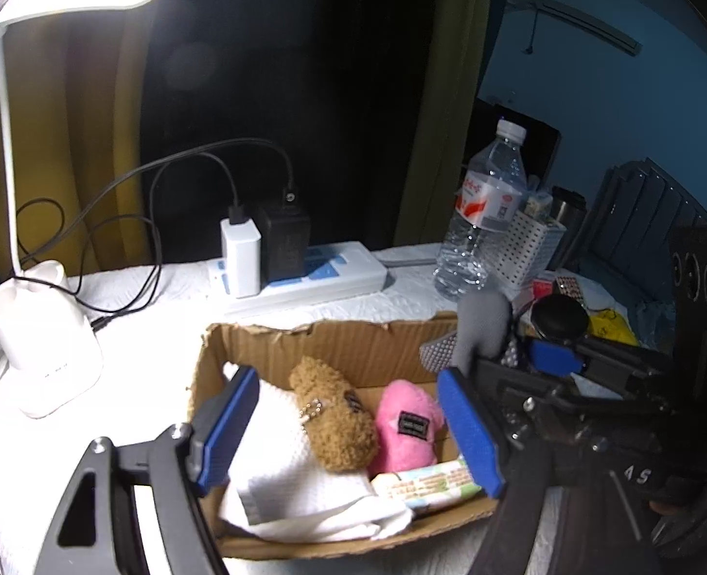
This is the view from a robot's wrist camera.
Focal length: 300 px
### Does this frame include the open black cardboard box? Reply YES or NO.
NO.

### The pink plush closer than 120 mm to the lens? Reply YES or NO. If it isn't there, say "missing".
NO.

### Which of the two, the tissue pack or pixel x=402, y=265, is further from the camera? If it isn't there, say "missing".
Pixel x=402, y=265.

### Where in the image can you see a white cloth? If it isn't there, say "missing".
x=290, y=467

### Tell me whether the brown fuzzy plush is closer to the camera than pixel x=575, y=172. Reply YES or NO. If it isn't there, say "missing".
YES.

